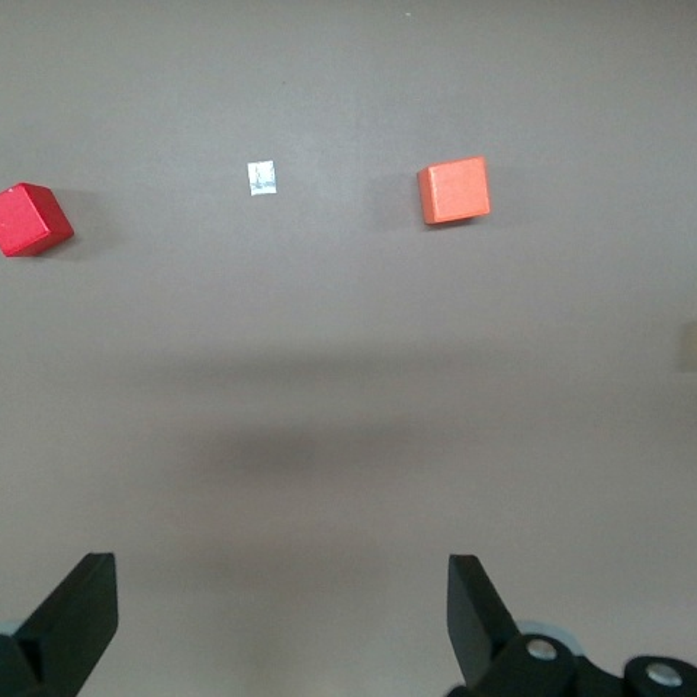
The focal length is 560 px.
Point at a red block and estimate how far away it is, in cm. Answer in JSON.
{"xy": [26, 221], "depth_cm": 49.0}
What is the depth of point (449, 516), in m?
0.601
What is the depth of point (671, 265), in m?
0.551
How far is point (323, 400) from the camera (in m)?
0.575
